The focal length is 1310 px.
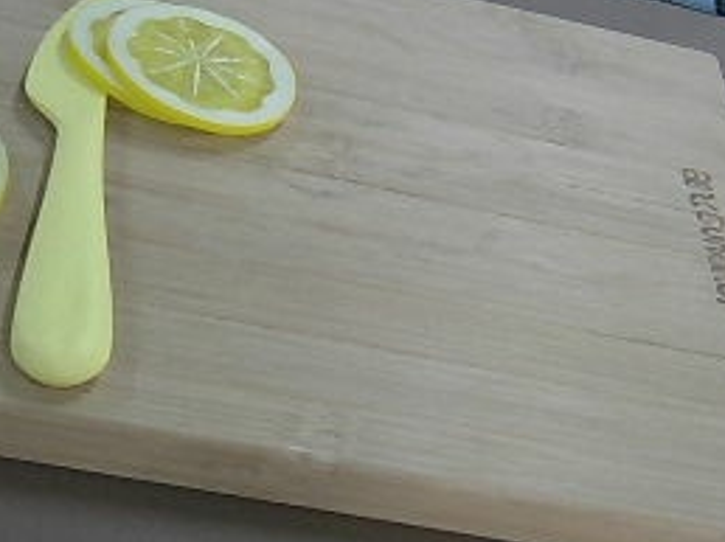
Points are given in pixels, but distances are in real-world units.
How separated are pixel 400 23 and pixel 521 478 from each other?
0.20 metres

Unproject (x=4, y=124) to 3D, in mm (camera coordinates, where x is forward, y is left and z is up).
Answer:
(359, 97, 39)

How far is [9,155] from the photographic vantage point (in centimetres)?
35.0

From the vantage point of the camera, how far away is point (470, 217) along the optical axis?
38.0 centimetres

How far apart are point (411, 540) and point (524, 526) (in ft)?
0.09

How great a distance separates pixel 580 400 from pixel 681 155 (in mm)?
135

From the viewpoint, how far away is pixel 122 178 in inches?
13.97

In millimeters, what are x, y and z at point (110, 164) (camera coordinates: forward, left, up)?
(358, 68, 29)

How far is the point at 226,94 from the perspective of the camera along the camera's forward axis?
1.255ft

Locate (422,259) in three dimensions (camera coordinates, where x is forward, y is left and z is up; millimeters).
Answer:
(359, -17, 3)

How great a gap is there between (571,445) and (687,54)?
223 mm

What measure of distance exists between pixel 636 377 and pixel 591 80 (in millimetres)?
149

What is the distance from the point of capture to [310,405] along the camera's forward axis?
30.8 cm

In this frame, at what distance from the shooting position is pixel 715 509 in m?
0.31

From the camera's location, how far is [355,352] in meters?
0.33

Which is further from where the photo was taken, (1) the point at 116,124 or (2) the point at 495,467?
(1) the point at 116,124

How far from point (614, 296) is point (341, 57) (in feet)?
0.41

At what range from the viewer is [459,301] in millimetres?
349

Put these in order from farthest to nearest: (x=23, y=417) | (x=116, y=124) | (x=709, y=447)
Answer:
1. (x=116, y=124)
2. (x=709, y=447)
3. (x=23, y=417)

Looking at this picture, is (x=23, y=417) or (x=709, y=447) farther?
(x=709, y=447)

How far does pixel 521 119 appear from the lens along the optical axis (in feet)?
1.40

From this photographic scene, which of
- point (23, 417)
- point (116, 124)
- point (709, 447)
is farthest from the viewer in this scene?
point (116, 124)

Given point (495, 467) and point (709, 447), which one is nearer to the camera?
point (495, 467)
